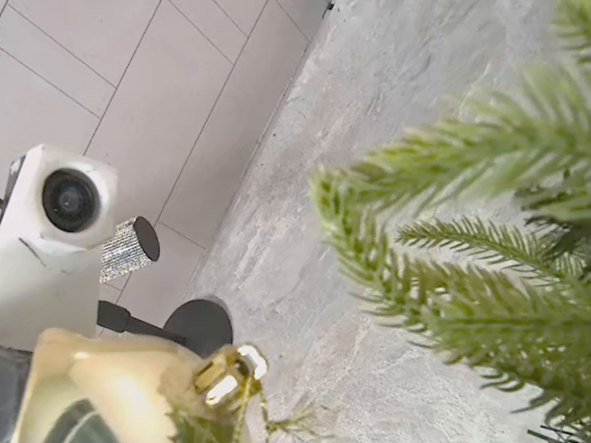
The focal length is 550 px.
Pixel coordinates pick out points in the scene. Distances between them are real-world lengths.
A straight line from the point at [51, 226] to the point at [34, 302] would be 3.0 centimetres long.
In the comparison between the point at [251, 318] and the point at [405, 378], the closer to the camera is the point at [405, 378].
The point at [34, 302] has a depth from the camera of 22.1 centimetres.
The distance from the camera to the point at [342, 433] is 50.2 centimetres.
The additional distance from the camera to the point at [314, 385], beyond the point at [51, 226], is 31.8 centimetres.
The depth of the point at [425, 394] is 47.2 centimetres.
